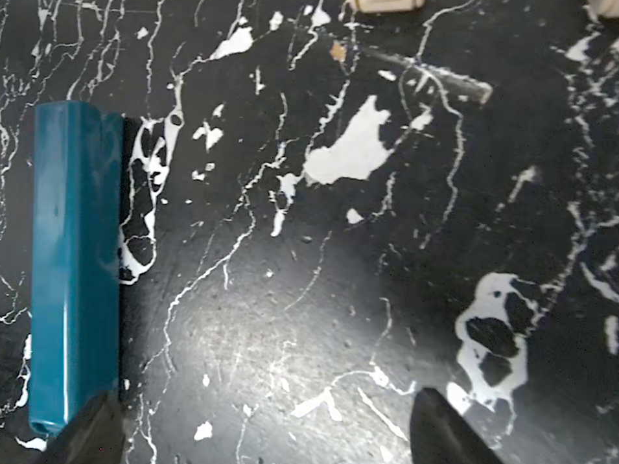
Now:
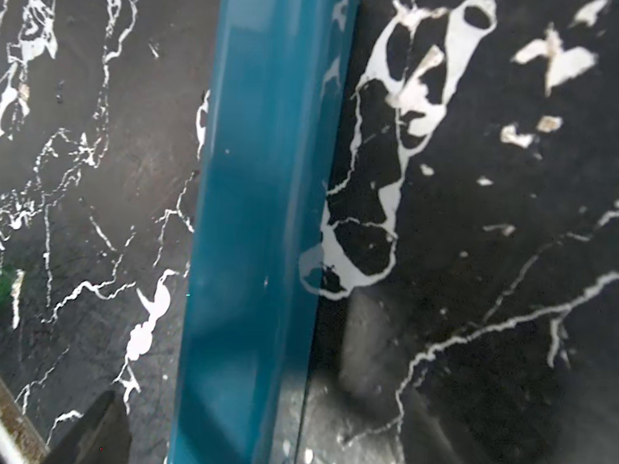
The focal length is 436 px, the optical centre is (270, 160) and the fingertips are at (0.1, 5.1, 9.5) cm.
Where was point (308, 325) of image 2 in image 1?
[116, 303]
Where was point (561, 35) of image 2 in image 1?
[209, 123]
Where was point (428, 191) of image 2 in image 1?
[166, 212]
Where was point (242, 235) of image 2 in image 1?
[55, 261]
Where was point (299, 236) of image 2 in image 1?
[102, 254]
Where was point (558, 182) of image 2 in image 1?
[217, 194]
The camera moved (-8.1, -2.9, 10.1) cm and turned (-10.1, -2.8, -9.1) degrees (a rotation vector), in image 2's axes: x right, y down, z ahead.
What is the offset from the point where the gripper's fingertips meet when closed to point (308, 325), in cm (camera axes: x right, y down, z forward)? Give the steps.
In image 1: (116, 303)
Lens distortion: small
With the camera's turn undone = (116, 303) rotated by (10.1, 2.8, 9.1) degrees = (131, 198)
Disparity in x = 131 − 308 = -177 px
Pixels from centre = 131 − 270 = -139 px
Depth = (focal length × move right − pixels from centre × move ahead) ÷ disparity = (436 × (-8.1) − (-139) × 10.1) ÷ (-177) = (-3531.6 − (-1403.9)) ÷ (-177) = -2127.7 ÷ (-177) = 12.0 cm
Right of the camera ≈ 1.0 cm
Down from the camera ≈ 4.2 cm
From the fingertips = (right, down, depth) − fingertips = (1.0, 4.2, 12.0) − (0.1, 5.1, 9.5) = (0.9, -0.9, 2.5) cm
Would closing now pinch that exact spot? no
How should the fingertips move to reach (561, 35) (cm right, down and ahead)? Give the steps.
In image 1: (209, 123)
Lens distortion: small
With the camera's turn undone = (209, 123) rotated by (10.1, 2.8, 9.1) degrees = (242, 36)
Disparity in x = 242 − 561 = -319 px
Pixels from centre = 242 − 270 = -28 px
Depth = (focal length × move right − pixels from centre × move ahead) ÷ disparity = (436 × (-8.1) − (-28) × 10.1) ÷ (-319) = (-3531.6 − (-282.8)) ÷ (-319) = -3248.8 ÷ (-319) = 10.2 cm
Right of the camera ≈ 6.8 cm
Down from the camera ≈ -2.7 cm
From the fingertips = (right, down, depth) − fingertips = (6.8, -2.7, 10.2) − (0.1, 5.1, 9.5) = (6.7, -7.8, 0.7) cm
Would closing now pinch that exact spot? no
